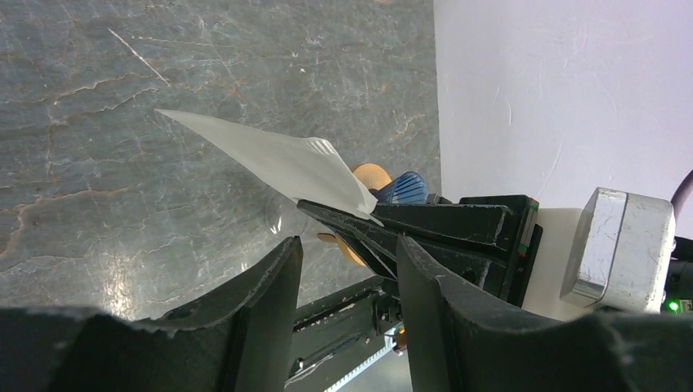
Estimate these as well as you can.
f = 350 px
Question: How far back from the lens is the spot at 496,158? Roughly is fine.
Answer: 35 inches

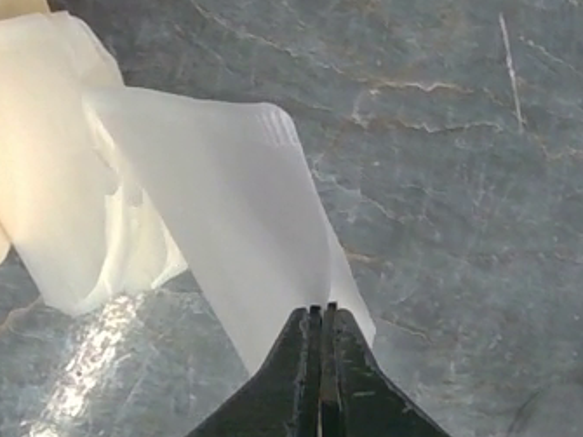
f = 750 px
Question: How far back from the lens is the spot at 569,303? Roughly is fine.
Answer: 19 inches

